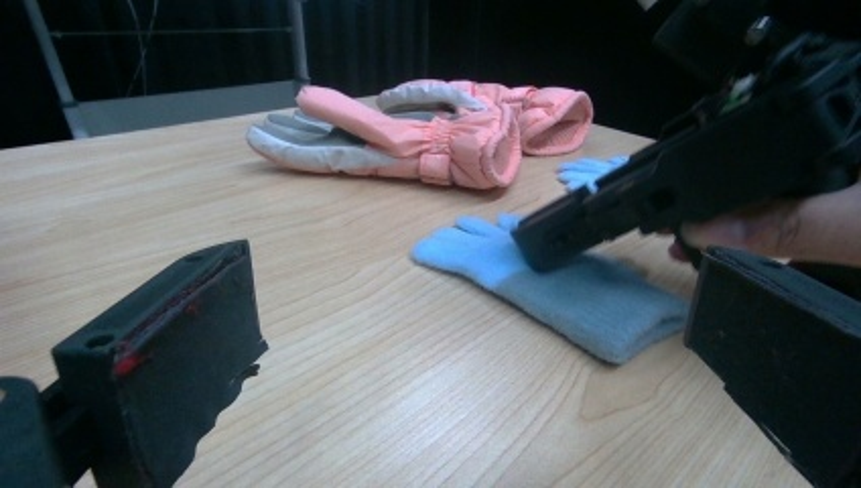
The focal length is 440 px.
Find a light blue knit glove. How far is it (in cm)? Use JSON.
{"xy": [589, 299], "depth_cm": 19.8}
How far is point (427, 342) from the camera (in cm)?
19.0
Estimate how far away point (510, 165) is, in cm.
33.4
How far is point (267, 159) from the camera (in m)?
0.341
